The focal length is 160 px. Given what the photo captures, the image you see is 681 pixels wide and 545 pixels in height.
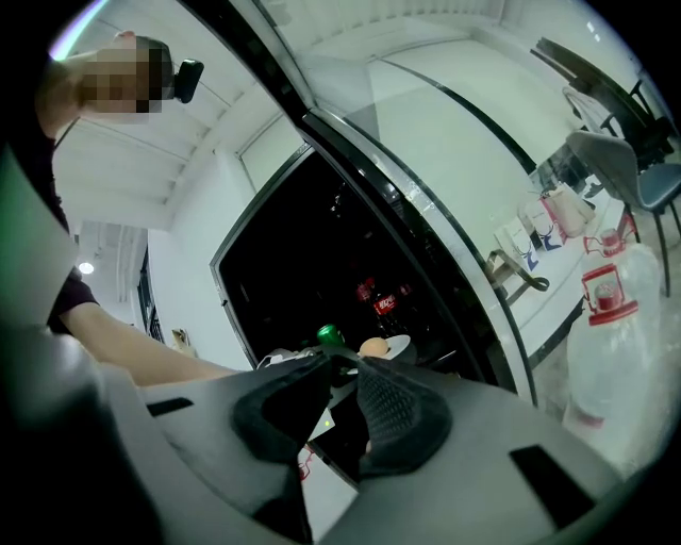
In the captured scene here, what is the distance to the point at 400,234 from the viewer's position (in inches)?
5.35

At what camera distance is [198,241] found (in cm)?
114.5

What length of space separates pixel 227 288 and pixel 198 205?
1581mm

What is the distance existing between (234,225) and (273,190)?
12.0cm

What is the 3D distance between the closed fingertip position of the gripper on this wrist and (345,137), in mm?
198

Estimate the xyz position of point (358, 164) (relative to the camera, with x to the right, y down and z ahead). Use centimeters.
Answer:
(1.6, -10.6, 13.9)

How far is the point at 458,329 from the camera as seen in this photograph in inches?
4.65

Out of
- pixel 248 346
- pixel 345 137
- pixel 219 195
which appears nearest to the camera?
pixel 345 137

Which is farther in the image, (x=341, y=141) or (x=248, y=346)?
(x=248, y=346)

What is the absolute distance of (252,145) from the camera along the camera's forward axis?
1.19 m

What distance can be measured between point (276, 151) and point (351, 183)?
140.5 cm

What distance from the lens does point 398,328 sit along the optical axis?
0.39 metres

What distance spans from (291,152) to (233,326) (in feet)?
4.18

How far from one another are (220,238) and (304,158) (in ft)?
3.81

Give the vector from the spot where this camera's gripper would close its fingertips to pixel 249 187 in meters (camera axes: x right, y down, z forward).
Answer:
(-0.735, -0.740, 0.993)

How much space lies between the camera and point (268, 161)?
3.599 ft

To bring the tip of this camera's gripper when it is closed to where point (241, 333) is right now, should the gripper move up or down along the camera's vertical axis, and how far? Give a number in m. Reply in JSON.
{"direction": "down", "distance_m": 0.073}

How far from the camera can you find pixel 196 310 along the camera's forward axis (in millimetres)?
1154

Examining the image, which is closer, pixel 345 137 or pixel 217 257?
pixel 345 137

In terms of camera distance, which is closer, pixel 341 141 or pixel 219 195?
pixel 341 141

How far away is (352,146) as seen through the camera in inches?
5.41

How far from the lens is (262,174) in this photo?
1.11 metres

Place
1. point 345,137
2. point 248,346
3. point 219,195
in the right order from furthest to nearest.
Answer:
point 219,195 → point 248,346 → point 345,137

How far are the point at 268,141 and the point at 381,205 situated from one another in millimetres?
1628

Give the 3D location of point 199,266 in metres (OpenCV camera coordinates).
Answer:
(-1.235, -0.057, 1.125)

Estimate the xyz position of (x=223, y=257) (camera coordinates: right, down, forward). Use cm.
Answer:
(-25.6, -3.5, 30.3)
